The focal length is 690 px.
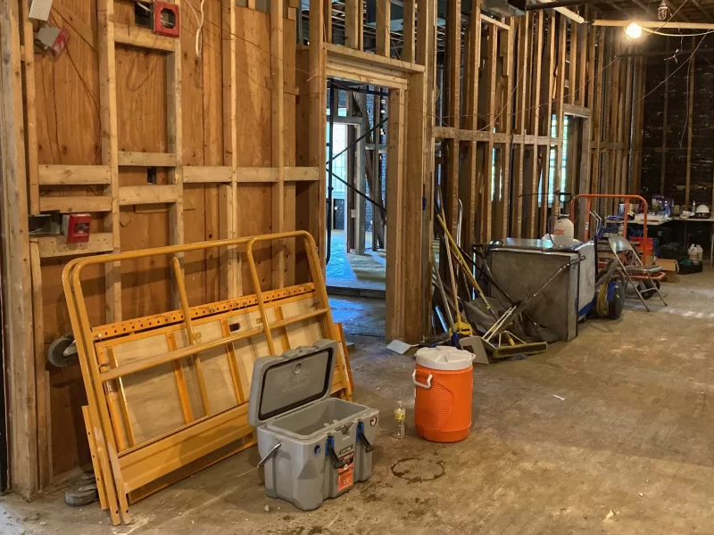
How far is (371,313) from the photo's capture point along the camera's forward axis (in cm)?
717

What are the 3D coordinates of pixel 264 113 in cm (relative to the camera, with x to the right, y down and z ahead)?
(-57, -95, 423)

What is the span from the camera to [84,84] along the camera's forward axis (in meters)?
3.19

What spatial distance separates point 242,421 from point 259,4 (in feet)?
7.99

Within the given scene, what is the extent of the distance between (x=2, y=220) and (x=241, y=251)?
141cm

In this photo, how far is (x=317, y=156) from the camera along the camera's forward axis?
14.9 feet

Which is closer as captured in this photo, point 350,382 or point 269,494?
point 269,494

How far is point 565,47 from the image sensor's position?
8.38 meters

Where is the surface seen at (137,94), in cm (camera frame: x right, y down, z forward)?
(-110, -87, 345)

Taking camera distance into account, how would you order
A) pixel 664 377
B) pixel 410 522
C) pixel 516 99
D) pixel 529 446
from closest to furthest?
pixel 410 522, pixel 529 446, pixel 664 377, pixel 516 99

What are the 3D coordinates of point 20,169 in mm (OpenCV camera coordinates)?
(-1433, -416, 2915)

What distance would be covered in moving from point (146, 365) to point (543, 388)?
110 inches

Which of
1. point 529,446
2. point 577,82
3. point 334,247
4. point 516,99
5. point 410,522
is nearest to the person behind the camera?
point 410,522

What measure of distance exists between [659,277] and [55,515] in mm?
6759

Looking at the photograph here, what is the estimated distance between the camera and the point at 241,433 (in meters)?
3.62

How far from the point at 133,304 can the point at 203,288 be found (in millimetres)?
486

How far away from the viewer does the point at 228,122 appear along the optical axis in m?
3.90

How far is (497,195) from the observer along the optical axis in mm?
7227

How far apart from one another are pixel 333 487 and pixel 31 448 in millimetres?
1363

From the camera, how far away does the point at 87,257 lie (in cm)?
312

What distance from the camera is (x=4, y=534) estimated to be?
2786mm

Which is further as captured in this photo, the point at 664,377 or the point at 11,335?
the point at 664,377

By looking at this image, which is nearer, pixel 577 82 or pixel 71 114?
pixel 71 114
